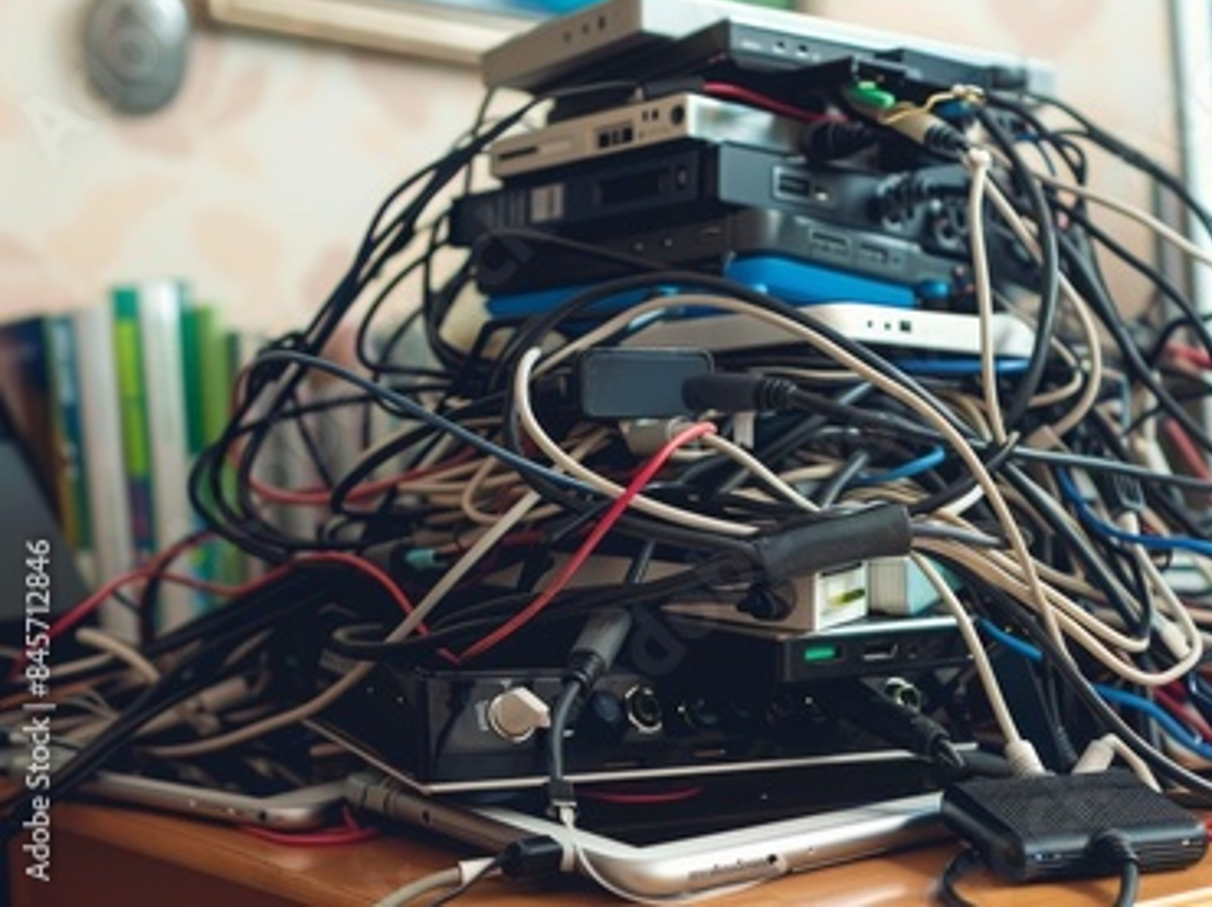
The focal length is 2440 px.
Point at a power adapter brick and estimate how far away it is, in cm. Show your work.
Location: (1072, 826)
Edges: (945, 816), (1203, 833)
Size in the image = sqrt((1203 - 945)**2 + (833 - 816)**2) = 259 px
Physical size ~ 7.9 cm
Distance from the camera = focal length * physical size / size in the image = 2440 * 7.9 / 259 = 74.4 cm
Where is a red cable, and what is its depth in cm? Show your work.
Location: (587, 541)
Edges: (463, 663), (699, 424)
Size in the image = sqrt((699 - 463)**2 + (663 - 424)**2) = 336 px
Physical size ~ 10.9 cm
Distance from the camera = focal length * physical size / size in the image = 2440 * 10.9 / 336 = 79.2 cm
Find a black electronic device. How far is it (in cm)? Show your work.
Location: (607, 725)
Edges: (312, 725), (961, 718)
Size in the image = sqrt((961 - 312)**2 + (725 - 718)**2) = 649 px
Physical size ~ 21.4 cm
Distance from the camera = focal length * physical size / size in the image = 2440 * 21.4 / 649 = 80.5 cm
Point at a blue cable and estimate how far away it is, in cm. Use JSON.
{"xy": [1115, 695], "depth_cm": 85.8}
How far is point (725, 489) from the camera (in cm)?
84.2
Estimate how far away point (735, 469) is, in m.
0.849
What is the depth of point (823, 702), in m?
0.834
